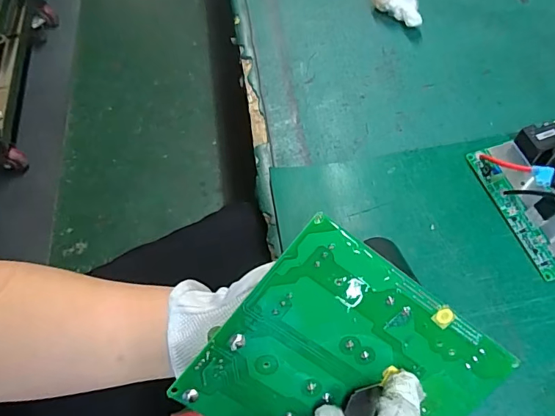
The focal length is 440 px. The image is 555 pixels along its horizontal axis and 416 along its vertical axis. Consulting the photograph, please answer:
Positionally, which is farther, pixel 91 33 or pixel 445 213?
pixel 91 33

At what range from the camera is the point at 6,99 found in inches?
51.76

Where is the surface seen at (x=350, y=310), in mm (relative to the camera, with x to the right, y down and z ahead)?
(36, 50, 218)

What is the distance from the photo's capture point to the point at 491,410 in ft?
0.935

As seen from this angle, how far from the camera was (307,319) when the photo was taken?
21.9cm

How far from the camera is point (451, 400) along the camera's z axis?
0.235m

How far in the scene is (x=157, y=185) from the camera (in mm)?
1290

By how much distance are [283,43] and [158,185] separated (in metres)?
0.897

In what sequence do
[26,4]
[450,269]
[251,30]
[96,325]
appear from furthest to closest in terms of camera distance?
[26,4] → [251,30] → [450,269] → [96,325]

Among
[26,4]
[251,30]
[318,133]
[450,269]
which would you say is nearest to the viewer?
[450,269]

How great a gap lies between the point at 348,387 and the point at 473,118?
291 mm

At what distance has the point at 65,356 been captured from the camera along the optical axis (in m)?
0.285

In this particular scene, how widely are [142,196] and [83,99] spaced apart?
407mm

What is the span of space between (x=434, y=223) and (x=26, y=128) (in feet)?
4.614

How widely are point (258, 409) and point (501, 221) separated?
0.782 feet

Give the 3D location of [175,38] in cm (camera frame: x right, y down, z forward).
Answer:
(-35.7, -59.9, 157.1)

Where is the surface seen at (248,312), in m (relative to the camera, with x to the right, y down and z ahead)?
(-0.013, 0.050, 0.217)

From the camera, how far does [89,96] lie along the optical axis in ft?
4.700

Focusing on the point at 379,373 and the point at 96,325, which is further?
the point at 96,325

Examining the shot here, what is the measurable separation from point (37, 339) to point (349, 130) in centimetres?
28.6

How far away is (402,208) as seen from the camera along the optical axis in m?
0.360

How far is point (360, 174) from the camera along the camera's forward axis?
1.238 feet

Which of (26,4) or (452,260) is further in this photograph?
(26,4)
